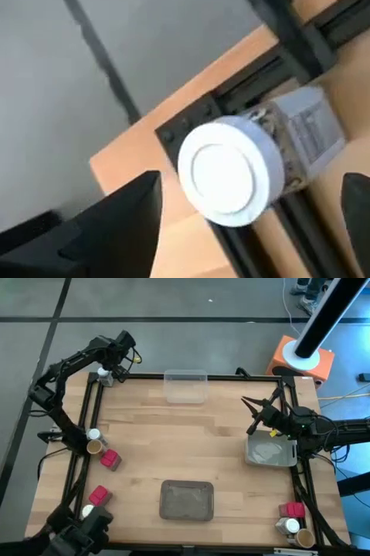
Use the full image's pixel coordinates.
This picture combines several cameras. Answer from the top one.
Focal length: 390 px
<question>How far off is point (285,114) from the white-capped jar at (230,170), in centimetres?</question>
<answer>About 4.2 cm.</answer>
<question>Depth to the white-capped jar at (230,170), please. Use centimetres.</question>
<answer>It's about 15.1 cm away.</answer>
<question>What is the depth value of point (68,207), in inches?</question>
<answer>Estimated at 75.6 in.</answer>
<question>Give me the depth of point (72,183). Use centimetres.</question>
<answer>The camera is 184.9 cm from point (72,183).</answer>
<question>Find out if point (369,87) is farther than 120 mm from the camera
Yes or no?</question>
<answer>yes</answer>
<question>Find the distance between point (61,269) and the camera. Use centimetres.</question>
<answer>5.8 cm from the camera.</answer>
